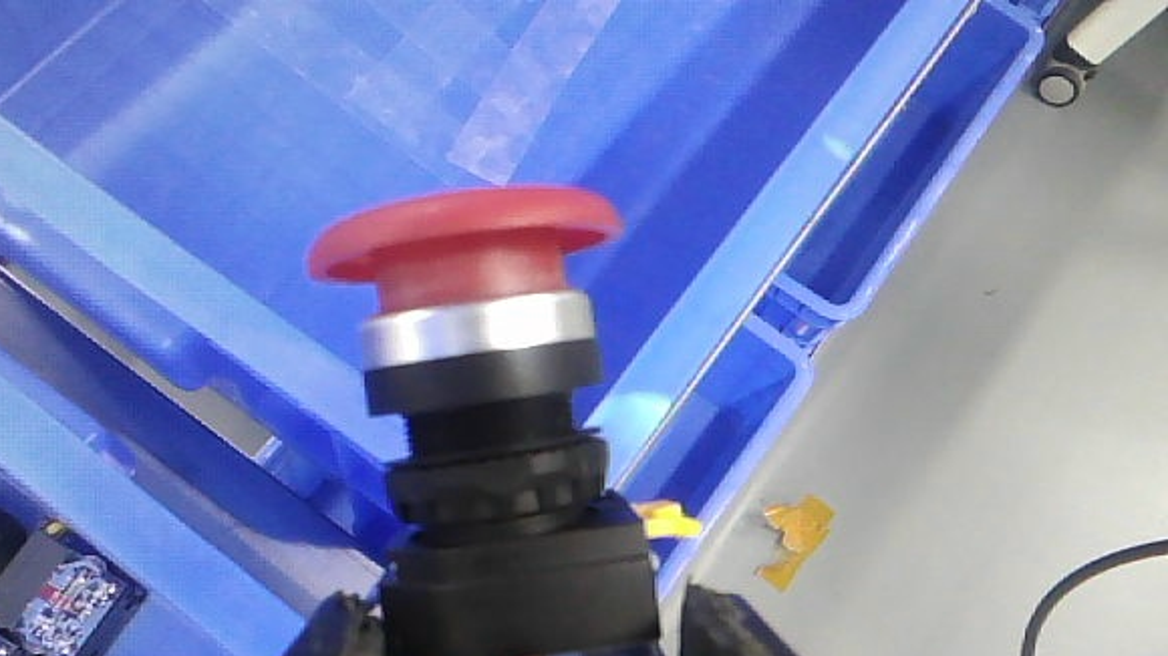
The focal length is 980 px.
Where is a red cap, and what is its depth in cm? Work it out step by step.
Position in the image: (480, 242)
Edge pixels: (458, 192), (471, 300)
Span in the image = sqrt((471 - 458)^2 + (300 - 192)^2) = 109 px
True span: about 1.1 cm
Distance from the camera = focal length * true span / span in the image = 980 * 1.1 / 109 = 9.9 cm
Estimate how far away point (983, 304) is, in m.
1.343
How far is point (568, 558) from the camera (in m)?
0.108
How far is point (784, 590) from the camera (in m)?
1.205
